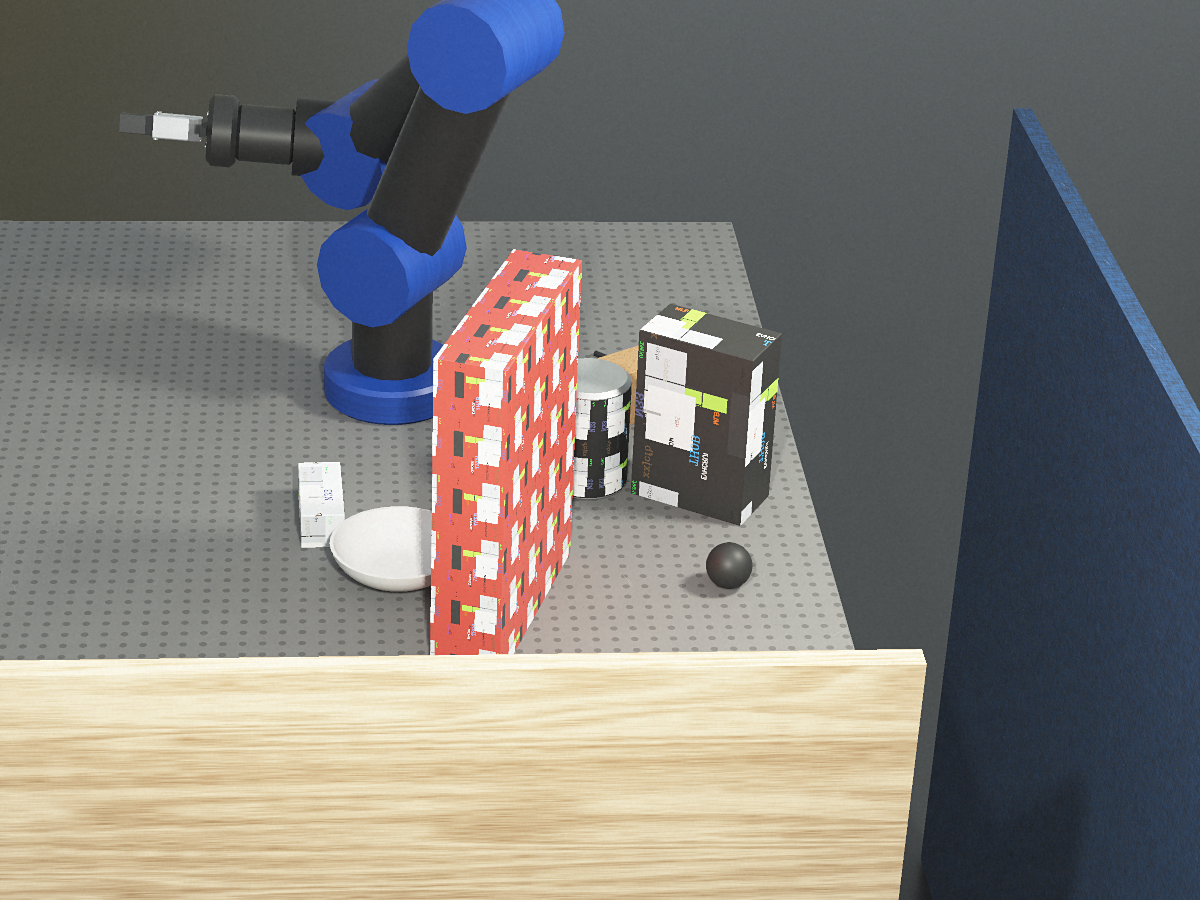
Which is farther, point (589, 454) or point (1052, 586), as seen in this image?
point (1052, 586)

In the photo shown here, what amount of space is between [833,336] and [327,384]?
222.9 centimetres

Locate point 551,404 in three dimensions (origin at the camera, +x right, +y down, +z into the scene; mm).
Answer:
(-39, -37, 2235)

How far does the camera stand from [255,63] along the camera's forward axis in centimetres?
568.8

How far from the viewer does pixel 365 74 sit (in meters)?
5.660

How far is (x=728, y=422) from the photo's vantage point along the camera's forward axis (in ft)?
7.881

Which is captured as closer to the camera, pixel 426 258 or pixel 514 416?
pixel 514 416

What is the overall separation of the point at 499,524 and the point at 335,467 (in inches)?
13.08

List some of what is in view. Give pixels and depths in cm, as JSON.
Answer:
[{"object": "ball", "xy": [729, 565], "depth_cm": 233.0}, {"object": "bowl", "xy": [386, 548], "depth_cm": 238.0}]

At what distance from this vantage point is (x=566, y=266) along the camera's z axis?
2.241m

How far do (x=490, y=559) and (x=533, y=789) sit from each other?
19.7 cm

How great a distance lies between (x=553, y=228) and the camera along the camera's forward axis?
296.7 cm

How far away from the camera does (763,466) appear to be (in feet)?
8.064

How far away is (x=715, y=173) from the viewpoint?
529.8 cm

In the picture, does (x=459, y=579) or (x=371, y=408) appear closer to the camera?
(x=459, y=579)

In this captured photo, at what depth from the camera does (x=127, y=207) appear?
199.14 inches

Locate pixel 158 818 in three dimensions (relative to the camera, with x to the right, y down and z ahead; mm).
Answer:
(-331, 276, 2062)

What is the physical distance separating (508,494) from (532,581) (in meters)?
0.148
